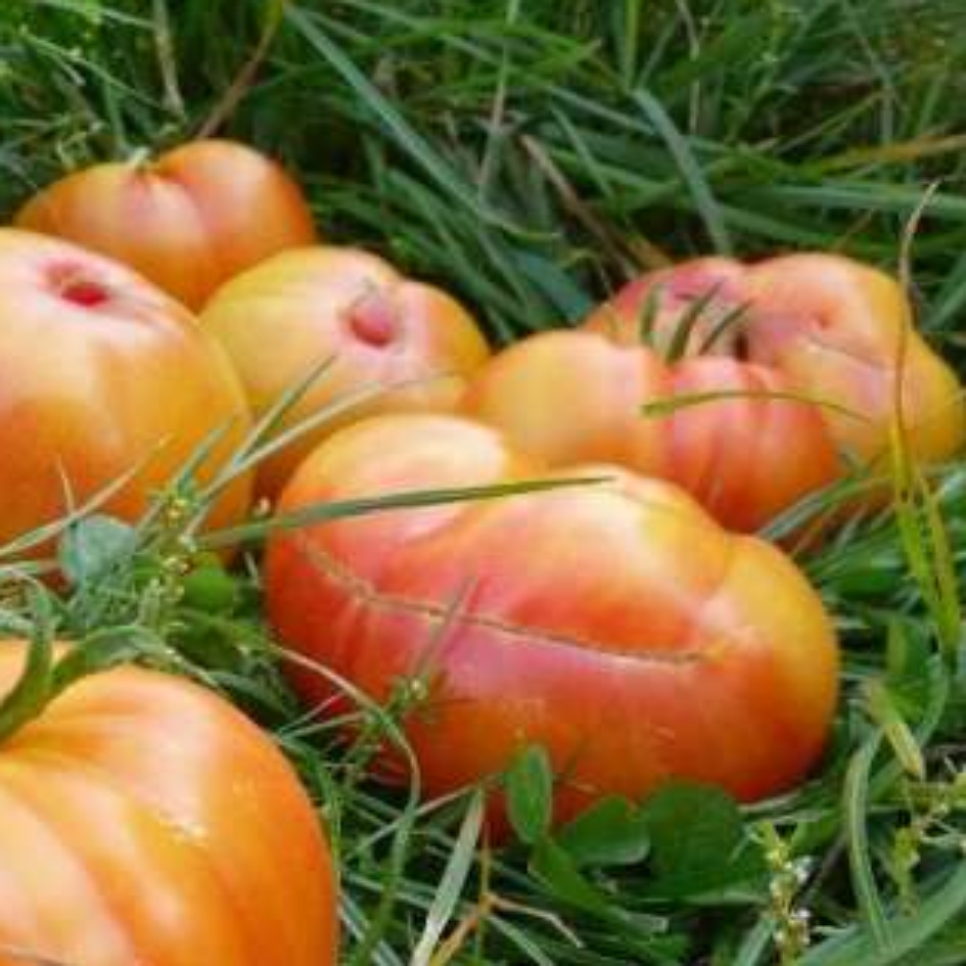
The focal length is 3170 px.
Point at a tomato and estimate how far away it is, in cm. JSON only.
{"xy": [550, 617], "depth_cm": 51.9}
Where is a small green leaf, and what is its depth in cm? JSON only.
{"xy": [697, 838], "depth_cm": 50.9}
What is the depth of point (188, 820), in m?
0.420
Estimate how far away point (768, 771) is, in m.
0.535
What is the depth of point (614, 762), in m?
0.520
